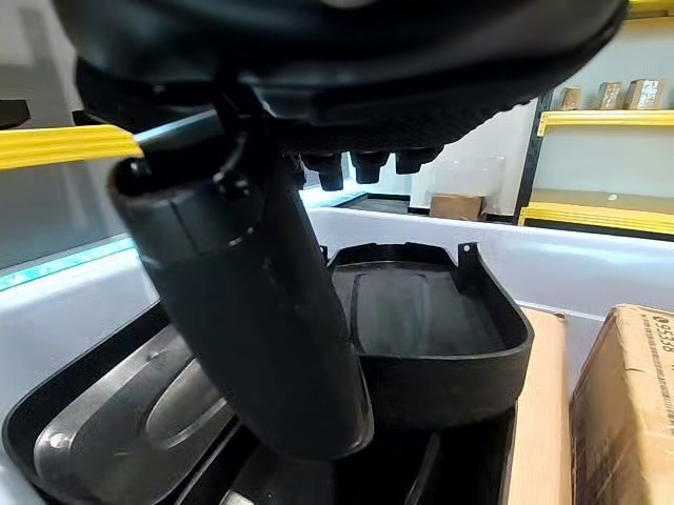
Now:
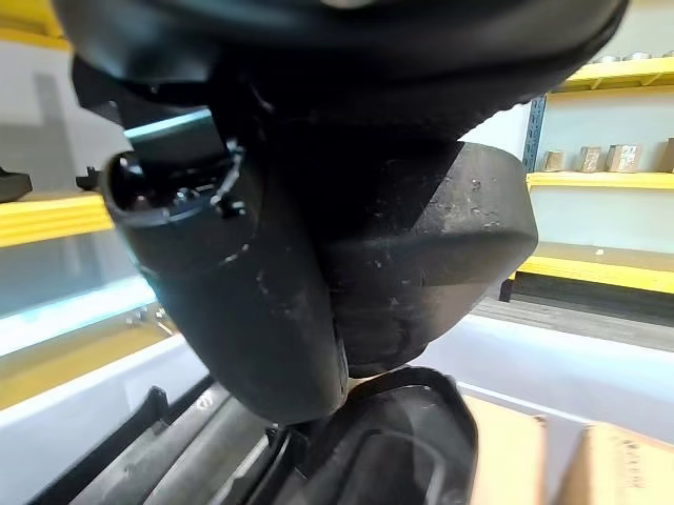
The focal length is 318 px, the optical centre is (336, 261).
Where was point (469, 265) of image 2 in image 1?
moved
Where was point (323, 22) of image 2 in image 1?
on the gripper
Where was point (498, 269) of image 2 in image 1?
moved
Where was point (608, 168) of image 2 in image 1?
[627, 106]
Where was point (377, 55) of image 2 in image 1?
on the gripper
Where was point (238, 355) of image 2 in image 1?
on the gripper
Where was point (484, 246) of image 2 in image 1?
moved
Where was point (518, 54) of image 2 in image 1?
on the gripper
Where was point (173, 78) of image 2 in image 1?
on the gripper
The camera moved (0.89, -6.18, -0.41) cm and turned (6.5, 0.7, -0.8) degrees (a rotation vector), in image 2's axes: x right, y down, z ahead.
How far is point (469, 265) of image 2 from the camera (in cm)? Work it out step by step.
Match in image 1: it moved, so can't triangulate
Depth ≈ 7.2 cm
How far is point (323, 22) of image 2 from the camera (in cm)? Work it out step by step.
Match in image 1: it moves with the camera, so can't triangulate
Depth ≈ 4.2 cm
